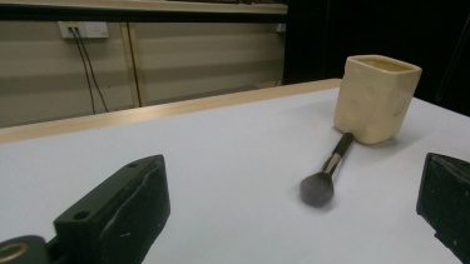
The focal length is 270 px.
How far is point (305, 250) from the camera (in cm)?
22.6
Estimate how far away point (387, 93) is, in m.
0.343
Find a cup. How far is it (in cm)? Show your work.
Location: (381, 78)
Endpoints: (340, 89), (406, 109)
Span in pixels = sqrt((406 - 340)^2 + (109 - 89)^2) = 69 px
Physical span ≈ 9.4 cm
Depth = focal length * physical span / span in pixels = 270 * 9.4 / 69 = 36.8 cm
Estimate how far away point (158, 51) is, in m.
1.395
